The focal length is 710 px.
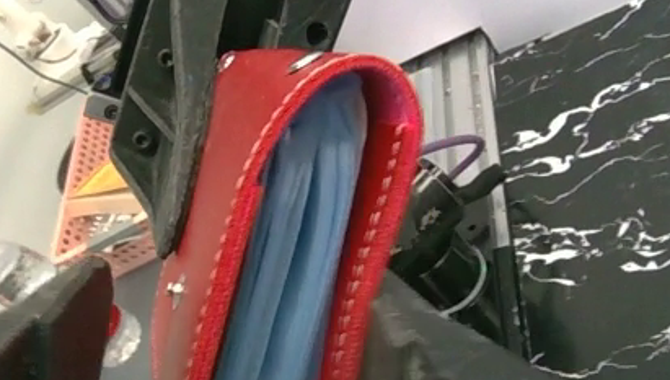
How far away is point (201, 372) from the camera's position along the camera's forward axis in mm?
114

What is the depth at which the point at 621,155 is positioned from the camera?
553 millimetres

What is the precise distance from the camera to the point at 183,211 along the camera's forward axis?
0.175 meters

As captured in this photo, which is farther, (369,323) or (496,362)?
(369,323)

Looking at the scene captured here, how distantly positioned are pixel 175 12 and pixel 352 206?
0.113 meters

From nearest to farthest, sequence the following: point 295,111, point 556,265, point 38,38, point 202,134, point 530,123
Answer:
point 295,111, point 202,134, point 556,265, point 530,123, point 38,38

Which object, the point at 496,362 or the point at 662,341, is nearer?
the point at 496,362

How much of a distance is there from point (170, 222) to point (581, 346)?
0.371m

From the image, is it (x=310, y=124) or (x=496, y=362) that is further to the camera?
(x=310, y=124)

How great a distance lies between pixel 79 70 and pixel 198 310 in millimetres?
1315

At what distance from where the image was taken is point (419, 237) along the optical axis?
1.588 ft

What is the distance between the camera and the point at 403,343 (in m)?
0.096

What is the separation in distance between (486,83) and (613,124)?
15.1 centimetres

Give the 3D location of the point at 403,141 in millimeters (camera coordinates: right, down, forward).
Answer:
(10, -8, 113)

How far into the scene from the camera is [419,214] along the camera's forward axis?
481 millimetres

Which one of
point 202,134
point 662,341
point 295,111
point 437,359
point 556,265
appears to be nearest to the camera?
point 437,359

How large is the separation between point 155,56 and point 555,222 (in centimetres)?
39.5

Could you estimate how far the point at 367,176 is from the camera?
119 mm

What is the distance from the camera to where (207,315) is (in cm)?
11.2

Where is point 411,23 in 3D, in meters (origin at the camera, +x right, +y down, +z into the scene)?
(0.078, -0.173, 0.747)

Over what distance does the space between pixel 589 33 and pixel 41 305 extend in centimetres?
63.5

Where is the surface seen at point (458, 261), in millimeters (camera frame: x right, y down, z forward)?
(87, 51, 517)

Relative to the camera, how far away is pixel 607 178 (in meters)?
0.548
